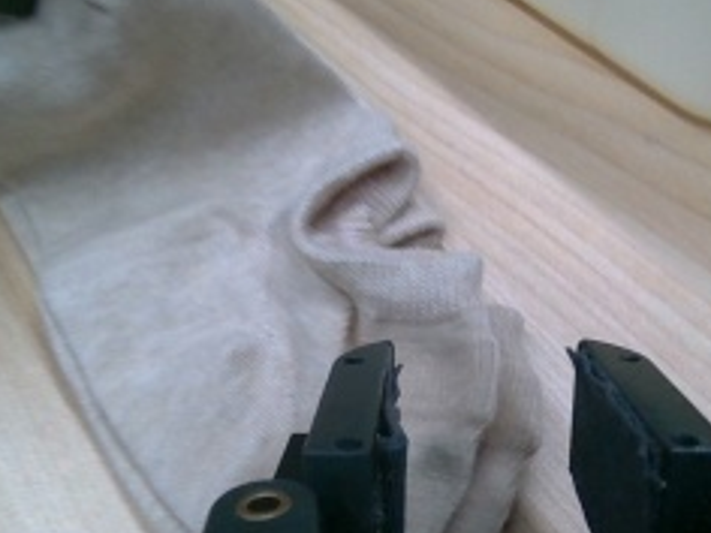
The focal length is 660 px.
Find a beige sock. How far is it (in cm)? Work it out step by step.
Location: (203, 179)
Opposite edges: (58, 356), (393, 136)
Apparent size = √((393 - 58)² + (356 - 136)²) = 401 px
Real size ≈ 8.8 cm
Distance from the camera = focal length · real size / apparent size = 660 · 8.8 / 401 = 14.5 cm
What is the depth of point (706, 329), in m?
0.142
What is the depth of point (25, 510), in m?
0.124
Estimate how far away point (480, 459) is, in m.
0.105
